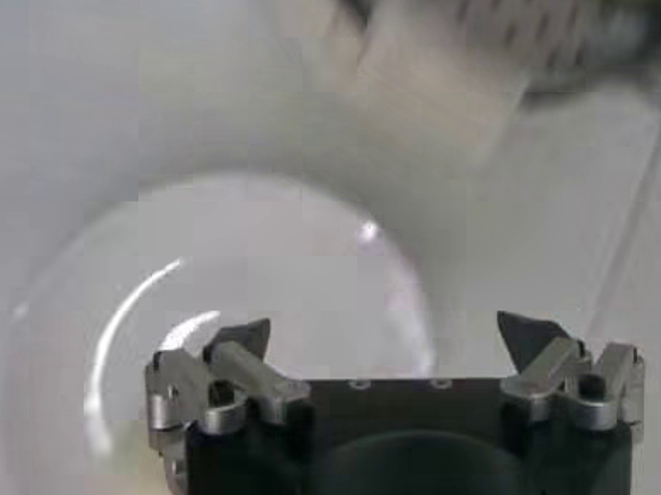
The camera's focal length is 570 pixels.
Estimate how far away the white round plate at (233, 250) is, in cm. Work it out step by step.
Physical span ≈ 28.9 cm
Edges: (1, 422), (382, 237)
Span in pixels = √((382 − 1)² + (422 − 237)²) = 424 px
Depth = focal length × physical span ÷ span in pixels = 570 × 28.9 ÷ 424 = 38.9 cm
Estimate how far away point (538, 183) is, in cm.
51.2
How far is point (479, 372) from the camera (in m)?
0.499
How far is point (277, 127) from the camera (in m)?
0.432
